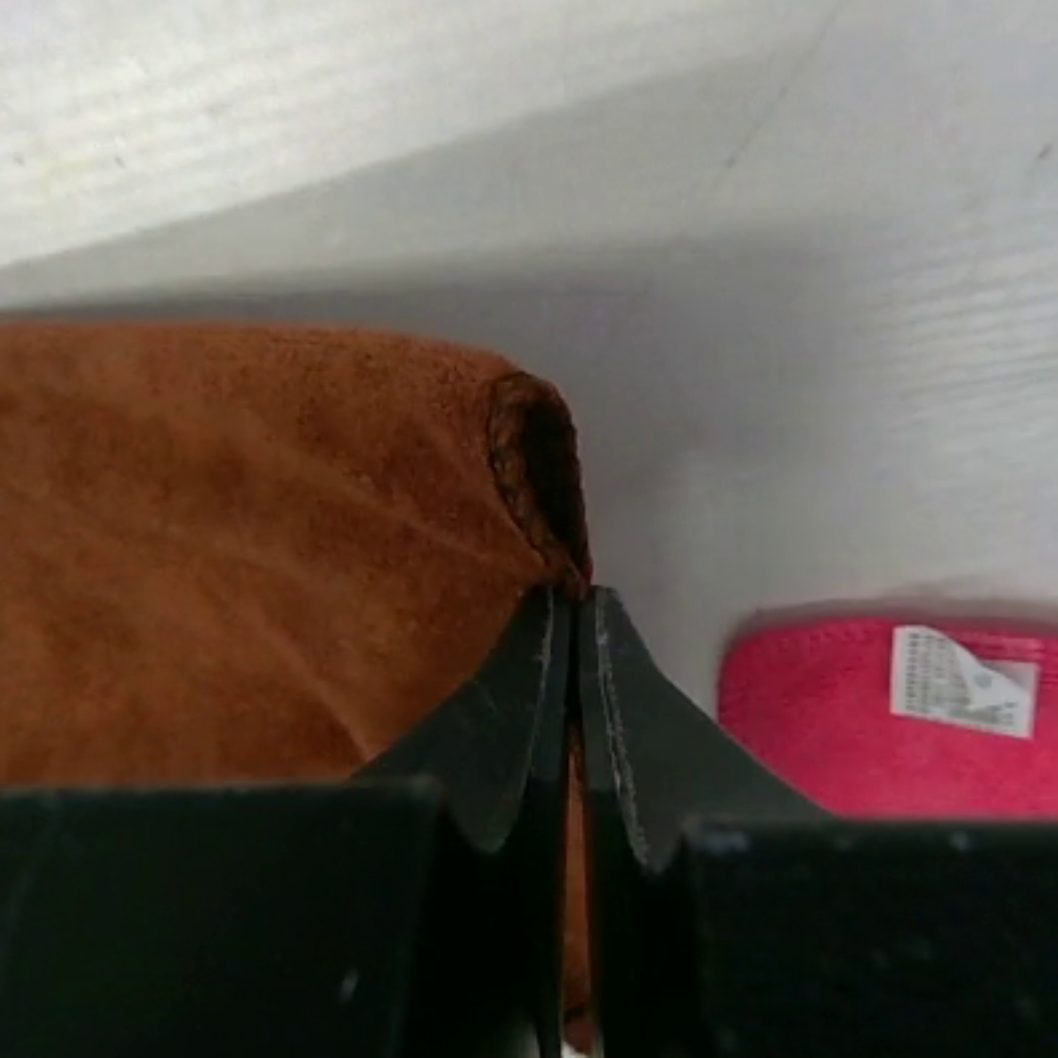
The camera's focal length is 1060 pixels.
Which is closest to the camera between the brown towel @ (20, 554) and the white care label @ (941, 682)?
The white care label
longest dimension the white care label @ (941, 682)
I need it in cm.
~2.5 centimeters
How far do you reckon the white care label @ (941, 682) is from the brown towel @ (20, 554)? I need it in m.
~0.191 meters
